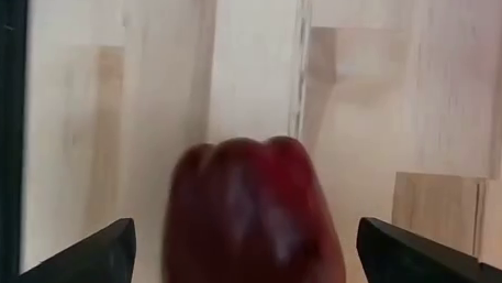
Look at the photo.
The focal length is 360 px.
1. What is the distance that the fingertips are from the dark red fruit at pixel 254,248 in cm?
0.5 centimeters away.
